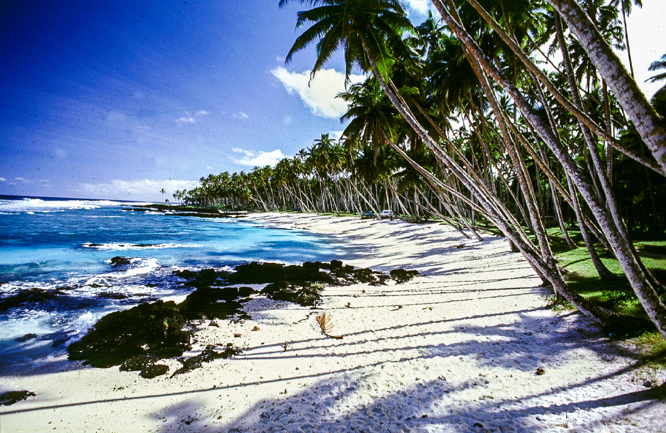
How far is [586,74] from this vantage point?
37.7ft

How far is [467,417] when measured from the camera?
3553mm

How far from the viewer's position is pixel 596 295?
6688 millimetres

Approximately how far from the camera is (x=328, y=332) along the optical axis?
6.55 metres

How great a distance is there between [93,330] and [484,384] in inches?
367

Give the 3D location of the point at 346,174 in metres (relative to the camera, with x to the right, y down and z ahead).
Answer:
(2.22, -6.81, 42.53)

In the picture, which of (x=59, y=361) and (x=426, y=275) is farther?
(x=426, y=275)

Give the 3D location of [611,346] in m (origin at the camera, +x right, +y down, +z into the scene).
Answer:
(5.11, 2.39, 4.81)

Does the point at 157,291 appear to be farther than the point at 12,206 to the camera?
No

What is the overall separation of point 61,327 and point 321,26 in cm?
1276

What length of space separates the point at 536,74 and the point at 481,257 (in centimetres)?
1112

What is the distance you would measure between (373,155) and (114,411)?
28035 mm

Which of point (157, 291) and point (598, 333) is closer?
point (598, 333)

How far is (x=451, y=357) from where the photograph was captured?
506 cm

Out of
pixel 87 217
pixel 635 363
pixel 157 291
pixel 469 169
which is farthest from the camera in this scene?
pixel 87 217

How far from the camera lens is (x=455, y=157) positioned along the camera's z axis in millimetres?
28812

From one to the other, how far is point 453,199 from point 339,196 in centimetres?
3796

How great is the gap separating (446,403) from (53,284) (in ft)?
52.8

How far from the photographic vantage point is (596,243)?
43.9 feet

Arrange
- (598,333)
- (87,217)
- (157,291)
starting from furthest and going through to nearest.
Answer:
(87,217) → (157,291) → (598,333)

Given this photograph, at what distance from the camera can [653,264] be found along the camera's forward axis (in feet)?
27.6

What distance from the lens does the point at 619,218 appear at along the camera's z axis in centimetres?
578

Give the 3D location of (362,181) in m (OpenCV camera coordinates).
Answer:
(4.70, -5.60, 41.47)
